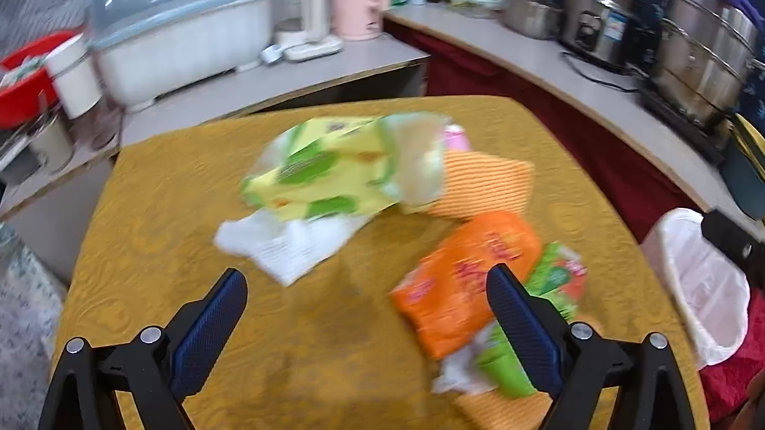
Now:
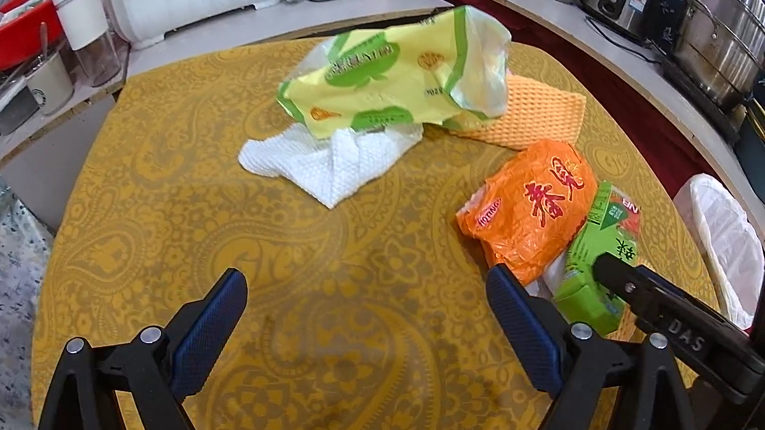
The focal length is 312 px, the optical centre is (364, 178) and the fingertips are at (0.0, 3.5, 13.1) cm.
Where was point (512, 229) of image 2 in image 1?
[441, 304]
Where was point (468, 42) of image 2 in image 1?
[399, 142]
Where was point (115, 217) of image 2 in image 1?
[116, 283]
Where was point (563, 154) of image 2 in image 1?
[501, 227]
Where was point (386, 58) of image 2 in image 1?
[326, 160]
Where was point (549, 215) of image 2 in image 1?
[477, 290]
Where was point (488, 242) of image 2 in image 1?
[418, 315]
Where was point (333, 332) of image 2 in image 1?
[290, 384]
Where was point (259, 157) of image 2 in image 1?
[232, 239]
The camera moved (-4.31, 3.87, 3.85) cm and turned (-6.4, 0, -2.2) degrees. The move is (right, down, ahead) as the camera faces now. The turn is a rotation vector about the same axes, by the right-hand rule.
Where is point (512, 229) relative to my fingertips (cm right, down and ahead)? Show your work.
Match in image 1: (441, 304)
Lens distortion: too large to triangulate
Estimated depth ≈ 18.2 cm
Right of the camera ≈ 9.5 cm
Down from the camera ≈ 3.2 cm
Offset = (right, down, depth) - fingertips = (9.5, 3.2, 18.2) - (0.0, 3.5, 13.1) = (9.5, -0.3, 5.1) cm
Between the fingers? no
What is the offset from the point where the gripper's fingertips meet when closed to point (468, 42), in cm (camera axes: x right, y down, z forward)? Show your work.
Match in image 1: (399, 142)
Lens distortion: too large to triangulate
Estimated depth ≈ 17.5 cm
Right of the camera ≈ 6.6 cm
Down from the camera ≈ -8.5 cm
Offset = (right, down, depth) - fingertips = (6.6, -8.5, 17.5) - (0.0, 3.5, 13.1) = (6.6, -12.0, 4.4) cm
Between the fingers? no
